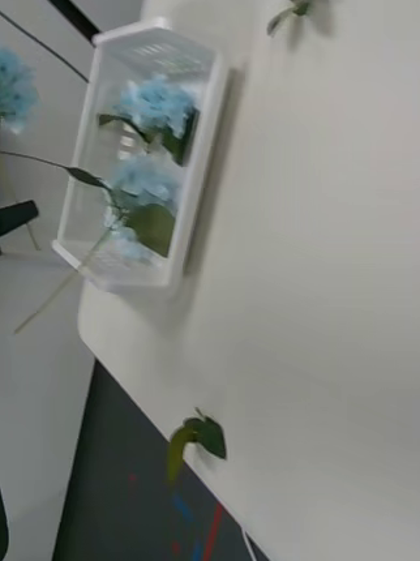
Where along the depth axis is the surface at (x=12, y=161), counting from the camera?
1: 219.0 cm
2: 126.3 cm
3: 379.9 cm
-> 1: 219.0 cm
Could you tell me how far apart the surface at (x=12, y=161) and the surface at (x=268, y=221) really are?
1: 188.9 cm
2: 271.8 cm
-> 1: 188.9 cm
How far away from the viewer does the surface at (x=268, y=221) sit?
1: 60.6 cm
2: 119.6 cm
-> 1: 60.6 cm
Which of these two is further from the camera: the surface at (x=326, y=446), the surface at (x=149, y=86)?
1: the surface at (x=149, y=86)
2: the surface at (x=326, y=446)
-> 1: the surface at (x=149, y=86)
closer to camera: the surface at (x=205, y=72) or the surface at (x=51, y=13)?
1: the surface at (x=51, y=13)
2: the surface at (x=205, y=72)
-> 2: the surface at (x=205, y=72)
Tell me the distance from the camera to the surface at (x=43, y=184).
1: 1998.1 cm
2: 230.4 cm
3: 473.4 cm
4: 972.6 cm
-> 2: 230.4 cm
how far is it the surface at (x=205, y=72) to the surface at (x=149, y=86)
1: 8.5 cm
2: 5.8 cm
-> 1: 8.5 cm
